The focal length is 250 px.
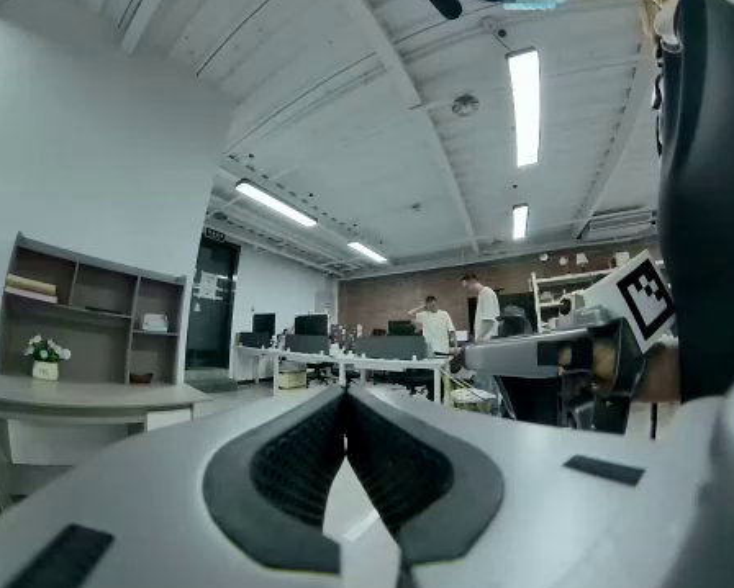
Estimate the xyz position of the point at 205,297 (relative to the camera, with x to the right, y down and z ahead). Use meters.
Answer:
(-2.899, 0.110, 3.943)

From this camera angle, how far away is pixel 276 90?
1.596 m

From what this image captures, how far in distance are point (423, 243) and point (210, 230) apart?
397.9 centimetres

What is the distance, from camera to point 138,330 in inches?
37.67

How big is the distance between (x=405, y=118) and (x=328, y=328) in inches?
105.23

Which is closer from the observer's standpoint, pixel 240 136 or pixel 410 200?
pixel 240 136

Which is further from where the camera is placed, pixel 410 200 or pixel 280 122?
pixel 410 200

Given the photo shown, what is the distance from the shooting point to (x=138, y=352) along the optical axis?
1015 mm

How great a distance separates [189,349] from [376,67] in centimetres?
465.2

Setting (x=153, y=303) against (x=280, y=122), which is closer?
(x=153, y=303)

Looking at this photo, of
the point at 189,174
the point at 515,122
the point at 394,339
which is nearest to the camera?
the point at 189,174

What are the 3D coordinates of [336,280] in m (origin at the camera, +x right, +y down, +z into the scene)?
(-0.771, -0.332, 6.300)

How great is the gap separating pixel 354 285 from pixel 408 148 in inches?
162.51

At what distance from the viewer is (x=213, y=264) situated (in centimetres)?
410.9

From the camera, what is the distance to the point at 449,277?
17.522 ft

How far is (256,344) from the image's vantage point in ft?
12.795

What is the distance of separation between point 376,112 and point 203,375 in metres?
4.636

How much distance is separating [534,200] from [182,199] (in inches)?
172.82

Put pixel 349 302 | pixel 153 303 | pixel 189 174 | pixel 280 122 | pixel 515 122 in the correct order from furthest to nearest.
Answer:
1. pixel 349 302
2. pixel 280 122
3. pixel 515 122
4. pixel 189 174
5. pixel 153 303

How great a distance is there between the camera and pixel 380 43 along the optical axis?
1.110 m

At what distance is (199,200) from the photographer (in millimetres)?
1372

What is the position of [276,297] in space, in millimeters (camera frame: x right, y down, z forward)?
(-1936, 91, 5083)

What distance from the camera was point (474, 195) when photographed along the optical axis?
3.291 meters
